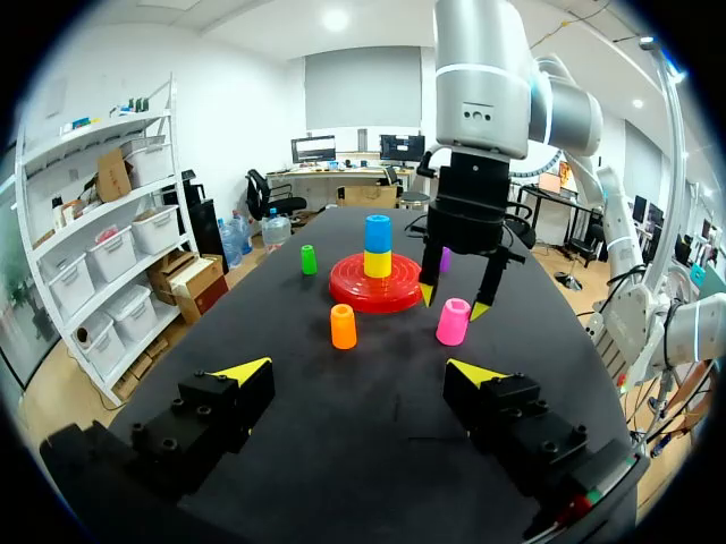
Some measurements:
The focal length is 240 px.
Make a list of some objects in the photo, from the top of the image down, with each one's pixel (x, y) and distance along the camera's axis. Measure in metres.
- computer monitor: [394, 147]; 2.530 m
- computer monitor: [317, 149]; 2.768 m
- black office chair: [260, 200]; 2.417 m
- blue block: [378, 228]; 0.371 m
- plastic water bottle: [276, 230]; 2.130 m
- plastic water bottle: [233, 253]; 2.086 m
- yellow block: [377, 265]; 0.399 m
- red round plate: [348, 285]; 0.392 m
- pink cup: [452, 329]; 0.289 m
- orange cup: [344, 336]; 0.292 m

